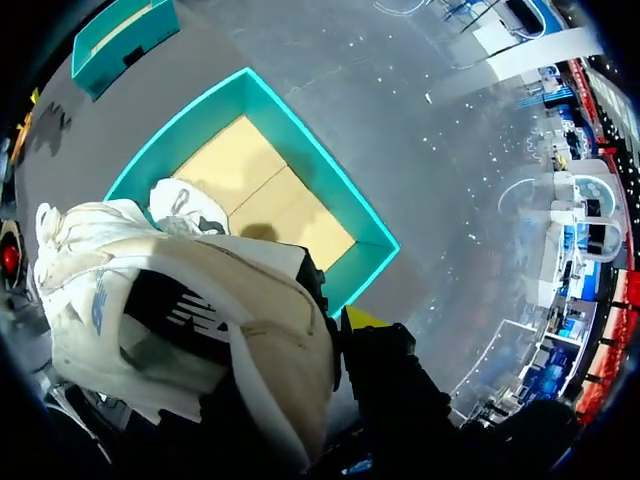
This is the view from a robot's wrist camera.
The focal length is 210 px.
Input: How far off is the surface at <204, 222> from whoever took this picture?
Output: The camera is 289 millimetres from the surface at <204, 222>.
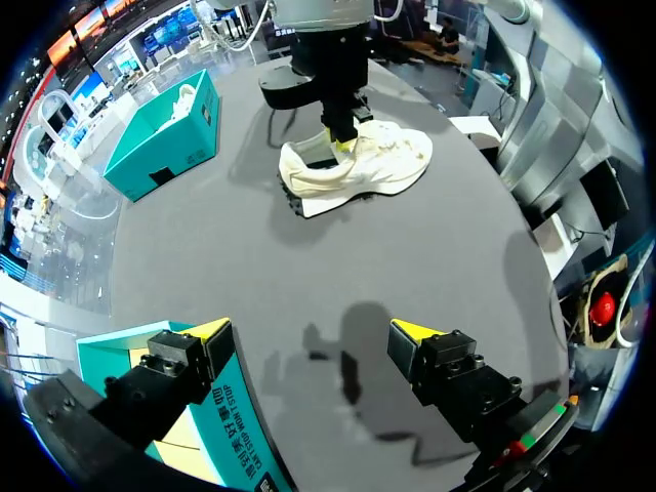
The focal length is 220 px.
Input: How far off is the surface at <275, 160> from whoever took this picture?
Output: The camera is 420 millimetres from the surface at <275, 160>.
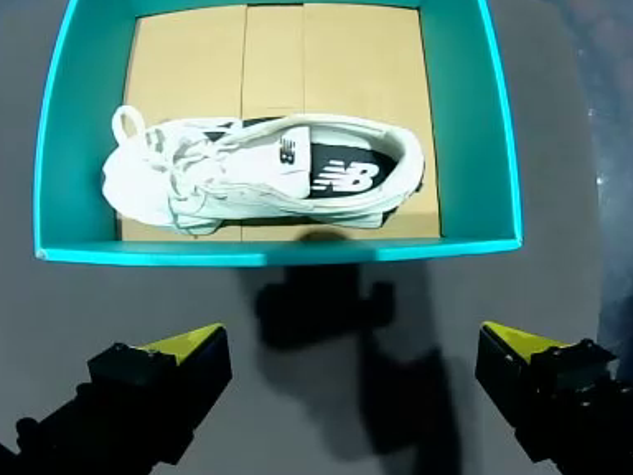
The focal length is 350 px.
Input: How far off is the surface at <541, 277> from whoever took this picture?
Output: The camera is 378 millimetres from the surface at <541, 277>.
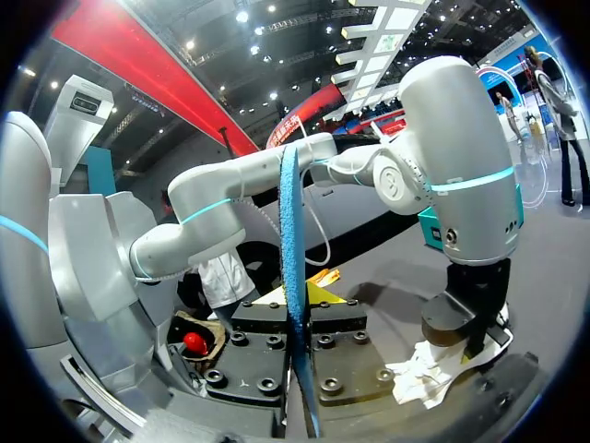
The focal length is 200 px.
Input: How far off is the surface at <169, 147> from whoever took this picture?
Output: The camera is 5917 millimetres from the surface at <169, 147>.
